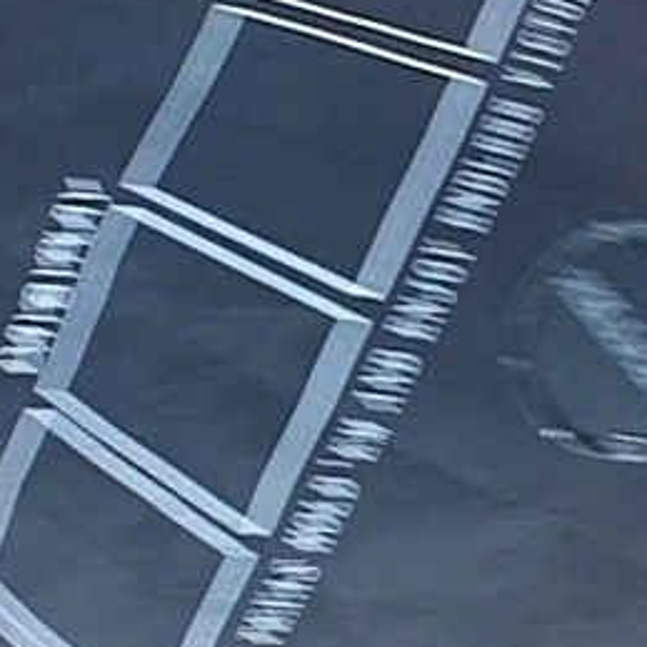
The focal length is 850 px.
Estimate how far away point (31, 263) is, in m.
0.29
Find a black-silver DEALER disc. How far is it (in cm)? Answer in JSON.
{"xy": [630, 358], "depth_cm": 20.4}
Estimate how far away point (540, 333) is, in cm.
21.7
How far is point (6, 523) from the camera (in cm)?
27.1
